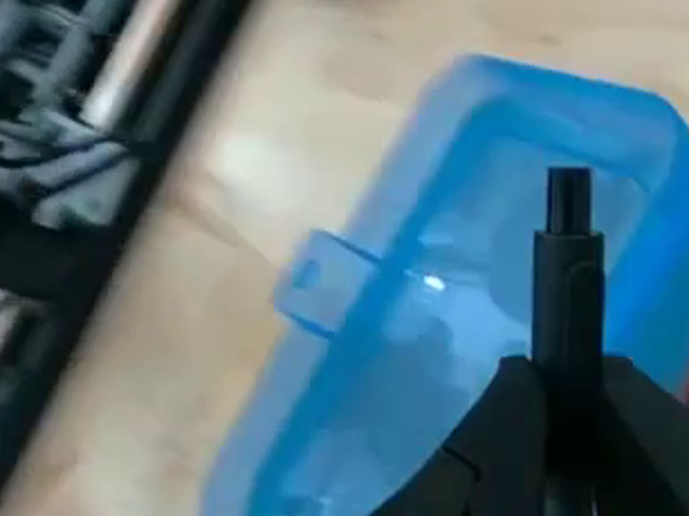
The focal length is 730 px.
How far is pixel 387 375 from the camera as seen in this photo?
0.884 ft

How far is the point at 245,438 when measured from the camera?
0.295m

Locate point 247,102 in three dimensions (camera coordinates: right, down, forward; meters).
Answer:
(-0.050, -0.086, 0.417)

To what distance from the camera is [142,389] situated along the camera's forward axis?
1.308 feet

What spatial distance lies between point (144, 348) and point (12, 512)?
141mm

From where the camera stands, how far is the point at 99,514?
38.9 cm

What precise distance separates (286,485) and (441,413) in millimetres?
76

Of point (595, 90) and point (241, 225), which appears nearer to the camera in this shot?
point (595, 90)

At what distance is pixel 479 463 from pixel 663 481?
0.058ft

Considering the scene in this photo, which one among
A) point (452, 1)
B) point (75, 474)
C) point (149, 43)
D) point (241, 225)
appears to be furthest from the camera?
point (149, 43)

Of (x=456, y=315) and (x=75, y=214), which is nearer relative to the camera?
(x=456, y=315)

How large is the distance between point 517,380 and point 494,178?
172 millimetres

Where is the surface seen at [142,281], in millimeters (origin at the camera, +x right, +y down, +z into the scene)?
(-110, 13, 440)

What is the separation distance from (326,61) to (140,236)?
0.539 feet

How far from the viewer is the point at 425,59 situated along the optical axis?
1.023ft

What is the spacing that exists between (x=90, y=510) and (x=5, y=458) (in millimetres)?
95

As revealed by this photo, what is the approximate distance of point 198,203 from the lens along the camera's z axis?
421 mm

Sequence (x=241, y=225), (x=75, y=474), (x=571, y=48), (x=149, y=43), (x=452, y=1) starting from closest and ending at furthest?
(x=571, y=48)
(x=452, y=1)
(x=241, y=225)
(x=75, y=474)
(x=149, y=43)

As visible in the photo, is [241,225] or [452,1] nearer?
[452,1]

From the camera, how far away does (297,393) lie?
28.5 centimetres

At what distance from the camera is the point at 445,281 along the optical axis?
26.1 cm

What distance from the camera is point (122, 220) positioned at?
46.1 centimetres

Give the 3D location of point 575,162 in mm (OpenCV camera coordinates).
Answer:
(77, -32, 232)
